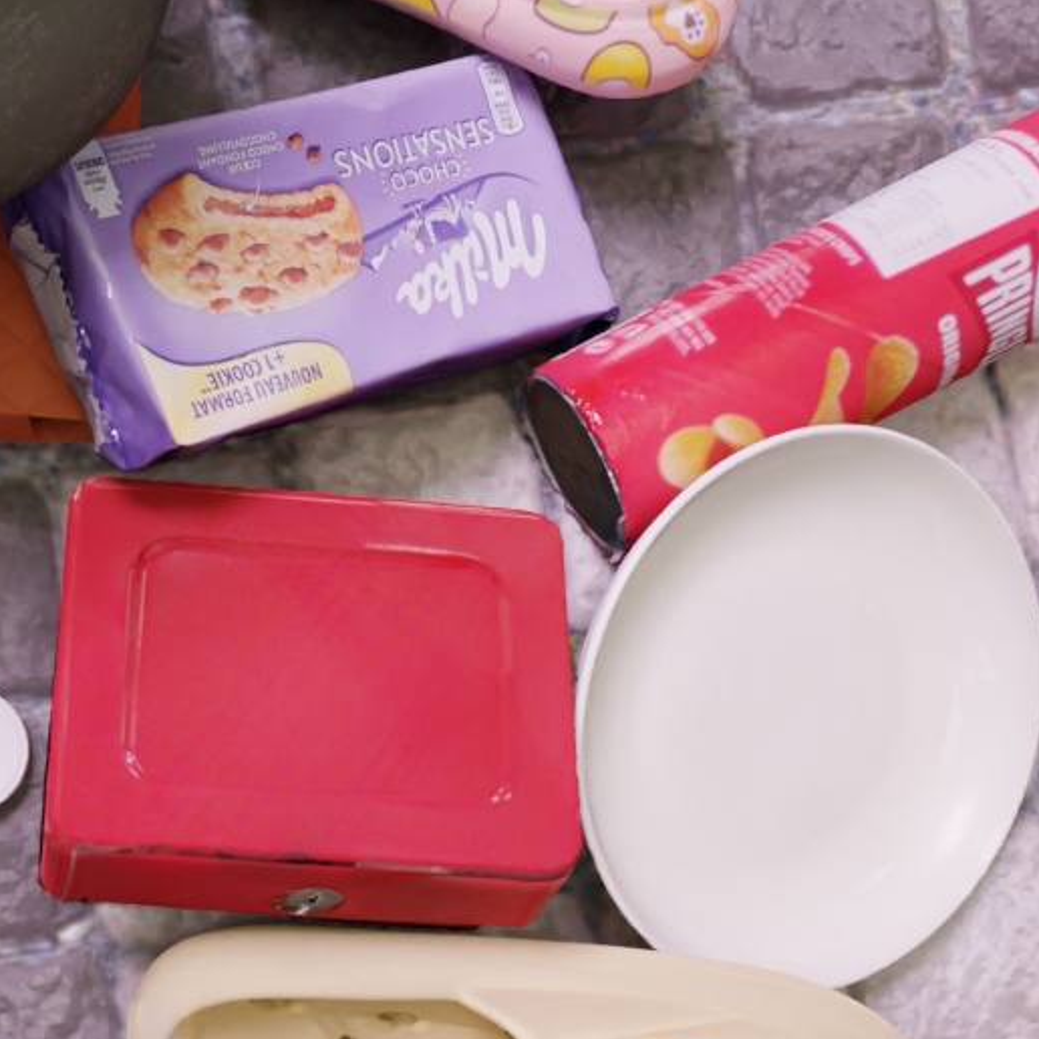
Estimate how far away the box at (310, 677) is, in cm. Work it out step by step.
Endpoints: (52, 701), (574, 701)
True size ≈ 16.0 cm
Apparent size = 574 - 52 = 522 px
Focal length ≈ 1850 px
Depth = focal length × true size / apparent size = 1850 × 16.0 / 522 = 56.7 cm
